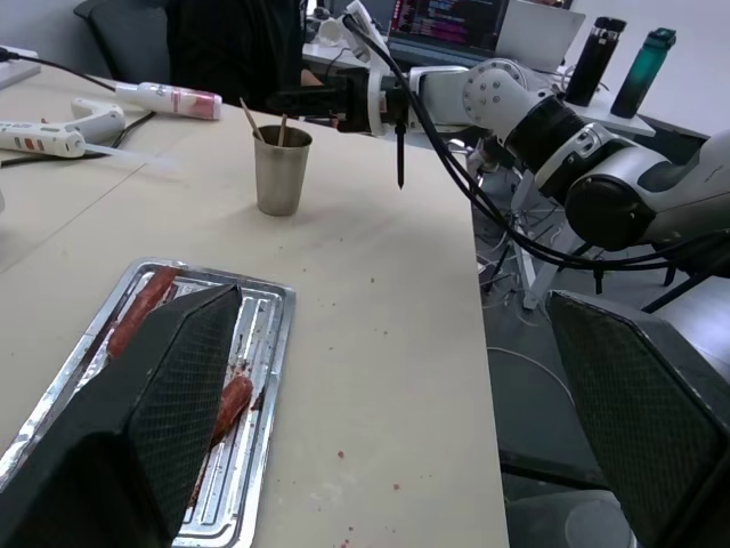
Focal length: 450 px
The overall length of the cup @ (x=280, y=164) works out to 7.5 cm.
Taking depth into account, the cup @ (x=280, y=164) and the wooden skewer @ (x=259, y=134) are 3.9 cm apart.
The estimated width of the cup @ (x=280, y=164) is 5.1 cm.
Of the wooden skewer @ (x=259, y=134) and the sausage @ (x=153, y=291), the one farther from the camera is the wooden skewer.
